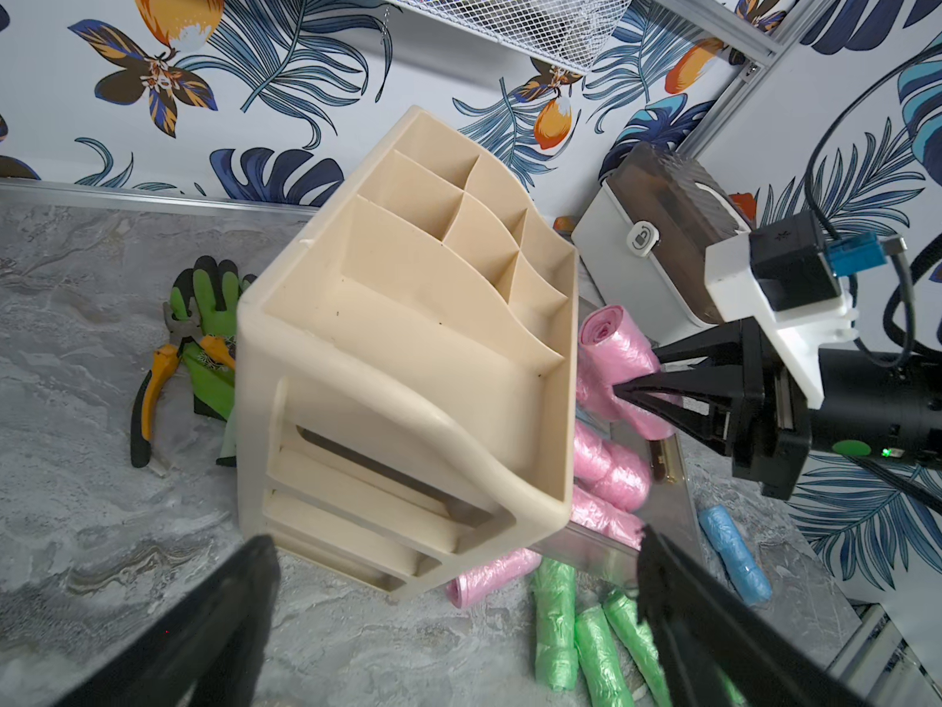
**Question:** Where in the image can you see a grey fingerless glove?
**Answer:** No grey fingerless glove visible.

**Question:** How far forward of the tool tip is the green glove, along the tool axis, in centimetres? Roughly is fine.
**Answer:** 34

